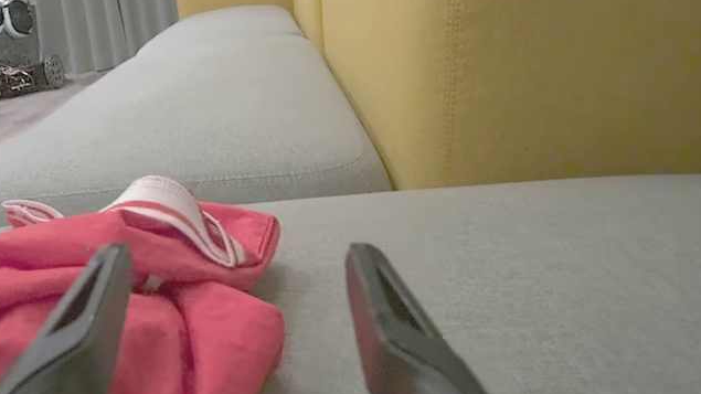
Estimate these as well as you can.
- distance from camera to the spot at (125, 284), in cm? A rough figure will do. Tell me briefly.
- The distance from the camera to the spot at (125, 284) is 10 cm.
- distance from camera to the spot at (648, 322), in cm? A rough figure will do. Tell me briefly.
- The distance from the camera to the spot at (648, 322) is 28 cm.
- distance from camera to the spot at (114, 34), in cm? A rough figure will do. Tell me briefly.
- The distance from the camera to the spot at (114, 34) is 346 cm.
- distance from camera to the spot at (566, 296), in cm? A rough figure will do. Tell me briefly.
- The distance from the camera to the spot at (566, 296) is 30 cm.
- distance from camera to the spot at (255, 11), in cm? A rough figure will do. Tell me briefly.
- The distance from the camera to the spot at (255, 11) is 234 cm.
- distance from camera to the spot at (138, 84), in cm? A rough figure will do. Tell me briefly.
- The distance from the camera to the spot at (138, 84) is 97 cm.
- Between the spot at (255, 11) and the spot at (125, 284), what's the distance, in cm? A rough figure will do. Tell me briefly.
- The spot at (125, 284) lies at a distance from the spot at (255, 11) of about 242 cm.
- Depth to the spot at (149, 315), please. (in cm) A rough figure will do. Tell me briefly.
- From the viewpoint of this photo, the spot at (149, 315) is 19 cm away.
